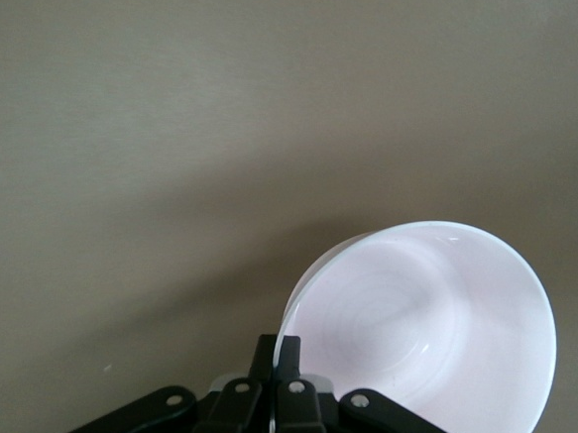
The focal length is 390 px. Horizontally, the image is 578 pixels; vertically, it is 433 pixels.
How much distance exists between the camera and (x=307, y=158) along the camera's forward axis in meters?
0.27

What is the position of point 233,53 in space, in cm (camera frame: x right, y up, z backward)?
(-3.6, 10.6, -24.8)

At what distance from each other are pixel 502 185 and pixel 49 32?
33.3 cm

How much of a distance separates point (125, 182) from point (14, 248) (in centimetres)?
8.1

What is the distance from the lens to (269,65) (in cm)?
25.3

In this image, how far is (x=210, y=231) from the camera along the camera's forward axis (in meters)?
0.27

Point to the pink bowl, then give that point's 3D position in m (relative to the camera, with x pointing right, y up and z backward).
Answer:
(428, 332), at (0.073, -0.061, -0.198)

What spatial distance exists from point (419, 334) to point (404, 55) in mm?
188

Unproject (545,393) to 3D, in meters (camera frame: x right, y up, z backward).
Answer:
(0.112, -0.078, -0.163)

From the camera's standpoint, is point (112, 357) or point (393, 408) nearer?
point (393, 408)

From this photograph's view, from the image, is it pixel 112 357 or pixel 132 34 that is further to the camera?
pixel 112 357

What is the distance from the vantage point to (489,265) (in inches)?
6.76

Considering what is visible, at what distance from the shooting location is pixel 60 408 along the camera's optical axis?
275mm

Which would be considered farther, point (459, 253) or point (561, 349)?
point (561, 349)

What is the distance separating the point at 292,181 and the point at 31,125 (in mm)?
166

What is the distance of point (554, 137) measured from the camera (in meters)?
0.30

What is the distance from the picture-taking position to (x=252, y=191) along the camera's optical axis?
26.8 cm

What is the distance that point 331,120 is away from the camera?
0.878ft
